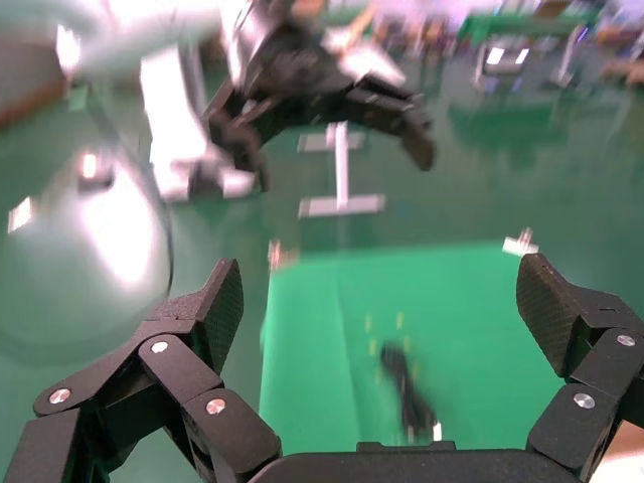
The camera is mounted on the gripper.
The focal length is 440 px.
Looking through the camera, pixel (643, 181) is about 1.193 m away.
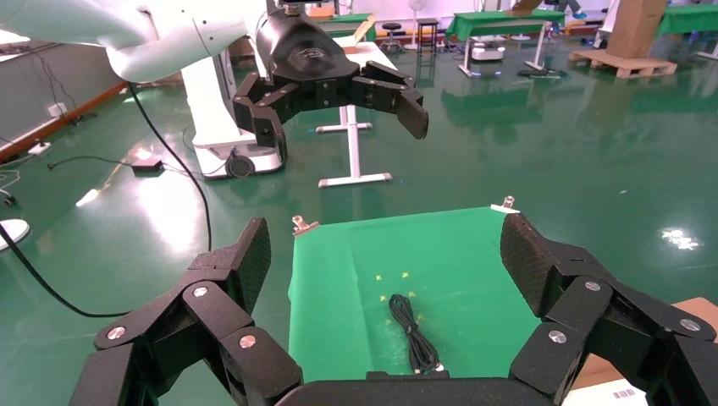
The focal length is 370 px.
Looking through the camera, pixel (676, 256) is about 1.038 m away.
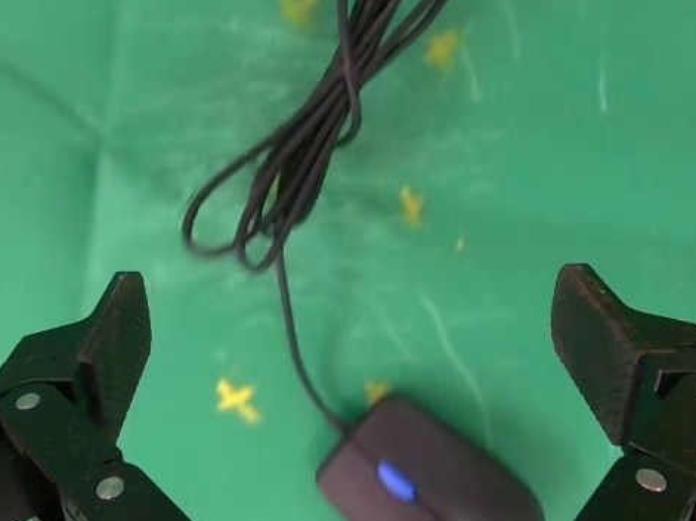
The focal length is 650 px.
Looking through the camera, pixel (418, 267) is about 0.256 m away.
